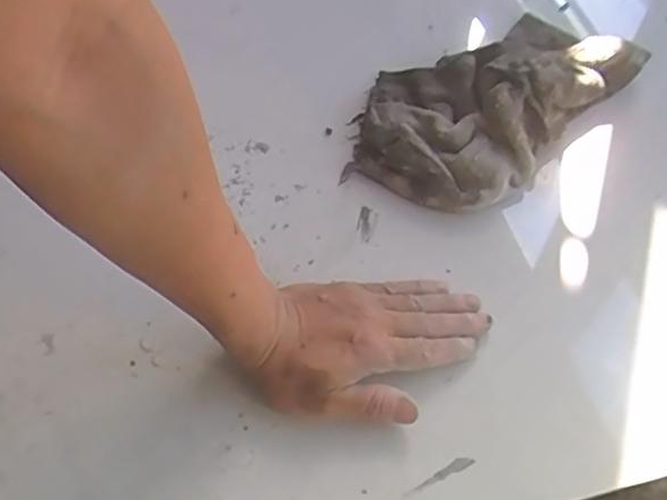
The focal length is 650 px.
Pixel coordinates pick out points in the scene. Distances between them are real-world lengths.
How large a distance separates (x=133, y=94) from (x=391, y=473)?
11.43 inches

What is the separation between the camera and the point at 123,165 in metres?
0.290

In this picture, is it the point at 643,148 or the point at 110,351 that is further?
the point at 643,148

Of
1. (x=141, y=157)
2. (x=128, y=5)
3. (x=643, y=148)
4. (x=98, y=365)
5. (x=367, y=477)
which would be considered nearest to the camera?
(x=128, y=5)

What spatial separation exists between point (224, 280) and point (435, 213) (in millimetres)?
224

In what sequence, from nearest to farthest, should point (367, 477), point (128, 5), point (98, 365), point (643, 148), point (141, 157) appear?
1. point (128, 5)
2. point (141, 157)
3. point (367, 477)
4. point (98, 365)
5. point (643, 148)

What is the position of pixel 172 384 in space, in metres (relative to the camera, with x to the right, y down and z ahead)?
(-0.118, 0.098, 0.472)

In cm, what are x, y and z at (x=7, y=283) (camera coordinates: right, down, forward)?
(-26.2, 2.7, 52.0)

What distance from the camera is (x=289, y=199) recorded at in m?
0.553

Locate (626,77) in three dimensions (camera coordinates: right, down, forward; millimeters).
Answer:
(261, -154, 589)

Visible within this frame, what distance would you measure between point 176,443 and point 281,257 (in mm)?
163

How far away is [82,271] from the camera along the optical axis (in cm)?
51.8

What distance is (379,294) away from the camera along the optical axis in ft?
1.567

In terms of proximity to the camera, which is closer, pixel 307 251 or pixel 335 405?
pixel 335 405

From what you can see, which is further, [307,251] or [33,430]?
[307,251]

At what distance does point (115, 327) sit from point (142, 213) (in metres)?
0.207

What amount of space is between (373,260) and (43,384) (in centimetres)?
26.4

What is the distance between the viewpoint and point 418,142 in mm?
539

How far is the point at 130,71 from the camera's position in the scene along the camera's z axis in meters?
0.273

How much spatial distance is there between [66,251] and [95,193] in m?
0.260

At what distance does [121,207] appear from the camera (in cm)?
30.8

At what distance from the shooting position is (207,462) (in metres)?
0.439

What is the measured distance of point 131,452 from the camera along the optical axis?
0.446m
